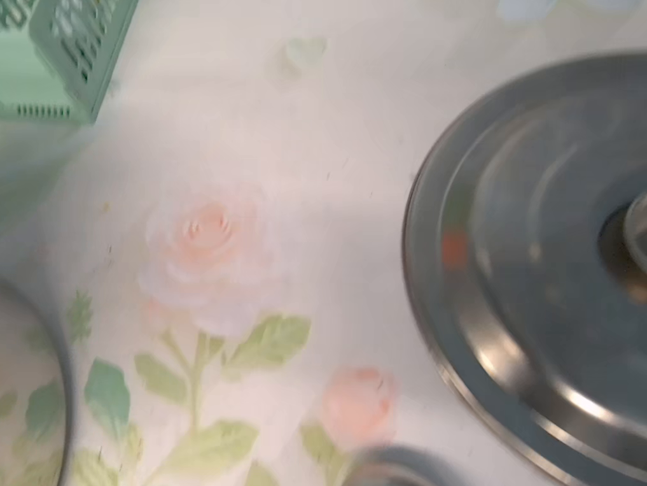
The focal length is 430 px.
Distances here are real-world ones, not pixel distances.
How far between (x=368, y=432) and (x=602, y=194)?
0.616 feet

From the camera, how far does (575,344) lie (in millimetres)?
260

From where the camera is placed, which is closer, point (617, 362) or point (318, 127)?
point (617, 362)

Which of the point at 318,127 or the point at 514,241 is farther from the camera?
the point at 318,127

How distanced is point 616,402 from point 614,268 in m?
0.067

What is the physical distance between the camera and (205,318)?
285 mm

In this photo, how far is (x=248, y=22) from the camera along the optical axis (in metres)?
0.399

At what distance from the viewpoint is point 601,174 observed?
302mm

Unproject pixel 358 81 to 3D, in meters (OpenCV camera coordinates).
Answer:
(0.023, -0.118, 0.364)

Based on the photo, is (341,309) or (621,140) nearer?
(341,309)

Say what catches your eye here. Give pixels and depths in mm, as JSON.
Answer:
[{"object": "pot lid", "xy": [566, 337], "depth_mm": 262}]

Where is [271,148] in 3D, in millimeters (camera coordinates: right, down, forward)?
(-44, -68, 340)

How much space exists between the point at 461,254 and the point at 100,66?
0.331m

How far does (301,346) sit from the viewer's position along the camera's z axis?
0.277m

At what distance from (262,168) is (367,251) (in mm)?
100

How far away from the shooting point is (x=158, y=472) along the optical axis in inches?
9.67

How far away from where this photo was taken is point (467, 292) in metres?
0.278

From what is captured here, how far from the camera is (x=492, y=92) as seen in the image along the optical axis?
1.138 feet
